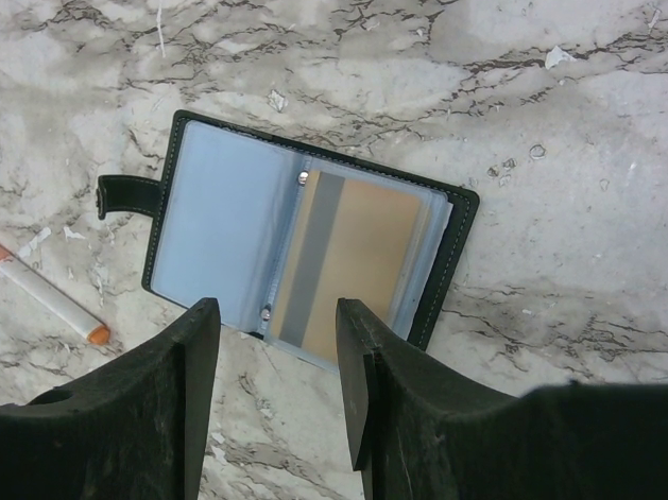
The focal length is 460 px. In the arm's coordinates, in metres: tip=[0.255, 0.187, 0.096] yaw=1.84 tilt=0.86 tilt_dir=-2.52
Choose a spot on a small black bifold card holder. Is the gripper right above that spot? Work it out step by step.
Small black bifold card holder: pixel (297, 226)
Where the gripper would land: (338, 277)
Offset right in the image ≈ -0.022 m
Offset up in the image ≈ 0.024 m
Image right, in the arm's axes = (cos(yaw), sin(yaw)) = (cos(1.84), sin(1.84)) = (-0.266, 0.964)
Image up, in the arm's axes = (-sin(yaw), cos(yaw)) = (-0.964, -0.266)
Move = offset right · image right + offset up · image up = -0.022 · (-0.266, 0.964) + 0.024 · (-0.964, -0.266) = (-0.017, -0.028) m
Target = tip + move = (0.255, 0.187) + (-0.017, -0.028) = (0.238, 0.159) m
Distance to move = √((-0.017)² + (-0.028)²) = 0.033 m
Lined up (within 0.02 m)? 0.033 ≥ 0.02, so no
